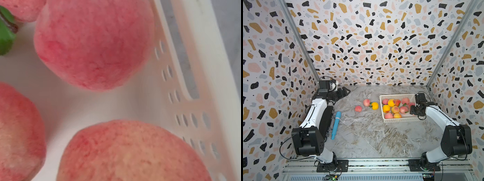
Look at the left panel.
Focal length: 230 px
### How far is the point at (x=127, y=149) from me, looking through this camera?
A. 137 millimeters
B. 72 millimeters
B

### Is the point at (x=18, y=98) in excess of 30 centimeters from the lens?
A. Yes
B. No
B

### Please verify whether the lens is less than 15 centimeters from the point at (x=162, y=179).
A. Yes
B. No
A

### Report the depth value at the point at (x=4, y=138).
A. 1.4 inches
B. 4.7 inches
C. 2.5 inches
B

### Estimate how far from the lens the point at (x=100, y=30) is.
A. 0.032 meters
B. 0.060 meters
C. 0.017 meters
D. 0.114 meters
D

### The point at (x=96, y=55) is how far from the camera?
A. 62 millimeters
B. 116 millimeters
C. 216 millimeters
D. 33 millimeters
B

